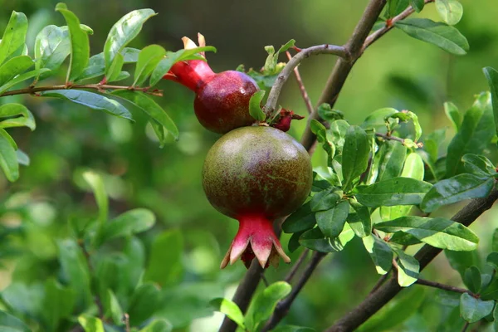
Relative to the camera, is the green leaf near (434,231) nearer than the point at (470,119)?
yes

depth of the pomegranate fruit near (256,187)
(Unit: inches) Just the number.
18.8

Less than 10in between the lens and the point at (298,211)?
no

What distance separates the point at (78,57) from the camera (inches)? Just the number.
19.9

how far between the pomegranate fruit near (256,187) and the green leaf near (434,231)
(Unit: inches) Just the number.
3.7

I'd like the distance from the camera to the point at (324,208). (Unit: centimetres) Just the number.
49.4

